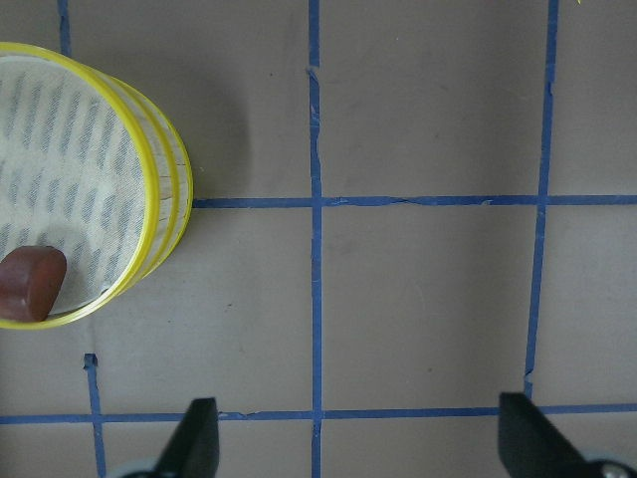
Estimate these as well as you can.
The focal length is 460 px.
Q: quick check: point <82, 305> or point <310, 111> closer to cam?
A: point <82, 305>
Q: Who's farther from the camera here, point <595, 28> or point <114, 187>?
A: point <595, 28>
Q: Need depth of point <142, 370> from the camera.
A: 19.9 in
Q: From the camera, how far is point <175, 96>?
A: 18.2 in
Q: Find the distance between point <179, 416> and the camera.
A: 20.3 in
